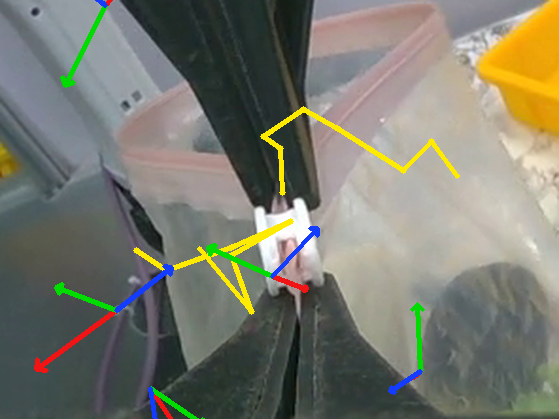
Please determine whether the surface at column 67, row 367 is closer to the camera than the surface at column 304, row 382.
No

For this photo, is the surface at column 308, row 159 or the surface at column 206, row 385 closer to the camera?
The surface at column 206, row 385

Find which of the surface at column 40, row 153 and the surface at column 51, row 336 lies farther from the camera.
The surface at column 40, row 153

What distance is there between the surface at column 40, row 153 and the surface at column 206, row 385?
Approximately 0.871 metres

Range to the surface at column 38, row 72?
Approximately 0.871 metres

